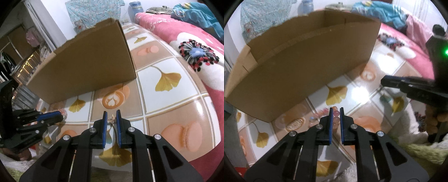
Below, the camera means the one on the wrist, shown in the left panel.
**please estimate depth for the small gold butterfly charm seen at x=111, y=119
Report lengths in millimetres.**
130 millimetres

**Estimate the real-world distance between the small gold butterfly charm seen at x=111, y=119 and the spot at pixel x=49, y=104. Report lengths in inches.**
9.8 inches

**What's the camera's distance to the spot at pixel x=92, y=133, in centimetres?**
7.4 centimetres

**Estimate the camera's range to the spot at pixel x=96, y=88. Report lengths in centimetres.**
18.8 centimetres

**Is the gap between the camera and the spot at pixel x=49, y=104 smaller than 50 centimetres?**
Yes

